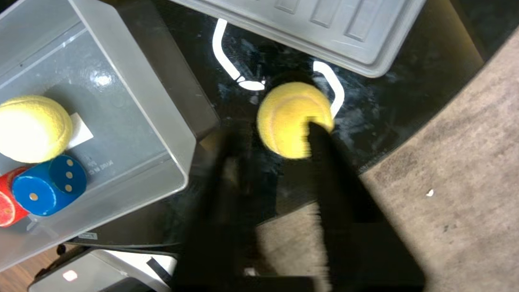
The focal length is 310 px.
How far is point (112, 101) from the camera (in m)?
0.312
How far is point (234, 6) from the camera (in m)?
0.271
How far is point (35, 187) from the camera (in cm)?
29.6
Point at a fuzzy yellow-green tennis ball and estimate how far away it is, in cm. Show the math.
Pixel: (29, 121)
Edge pixels: (30, 95), (30, 162)
Apparent size = 162 − 95 = 67 px
True size ≈ 6.3 cm
Depth = focal length × true size ÷ apparent size = 310 × 6.3 ÷ 67 = 29.1 cm
